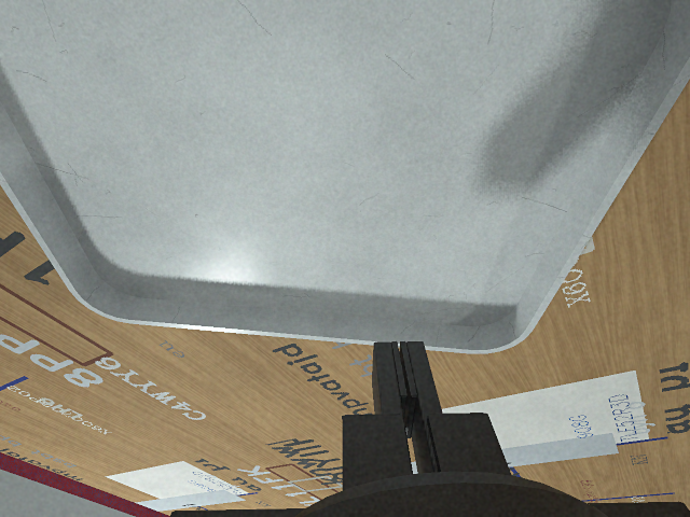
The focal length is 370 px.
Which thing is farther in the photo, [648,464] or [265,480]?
[265,480]

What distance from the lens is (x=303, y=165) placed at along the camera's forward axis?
12.9cm

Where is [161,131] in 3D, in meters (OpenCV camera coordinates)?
(-0.063, -0.043, 0.125)

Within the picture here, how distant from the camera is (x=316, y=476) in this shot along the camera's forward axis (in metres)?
0.342

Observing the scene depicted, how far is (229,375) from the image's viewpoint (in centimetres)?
23.3

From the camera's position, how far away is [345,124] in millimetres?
119

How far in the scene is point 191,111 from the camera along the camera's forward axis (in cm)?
12.0

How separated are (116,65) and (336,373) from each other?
0.596 feet

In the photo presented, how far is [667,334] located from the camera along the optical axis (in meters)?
0.178

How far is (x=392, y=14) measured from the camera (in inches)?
3.87

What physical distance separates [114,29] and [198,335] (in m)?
0.150

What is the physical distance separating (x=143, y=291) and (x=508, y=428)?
24.5 cm

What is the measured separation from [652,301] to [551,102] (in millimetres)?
114

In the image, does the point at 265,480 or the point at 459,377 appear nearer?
the point at 459,377

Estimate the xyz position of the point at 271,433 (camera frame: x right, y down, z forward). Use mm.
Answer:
(-58, 137, 287)

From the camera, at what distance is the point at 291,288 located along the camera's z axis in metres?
0.171

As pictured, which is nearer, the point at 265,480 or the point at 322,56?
the point at 322,56
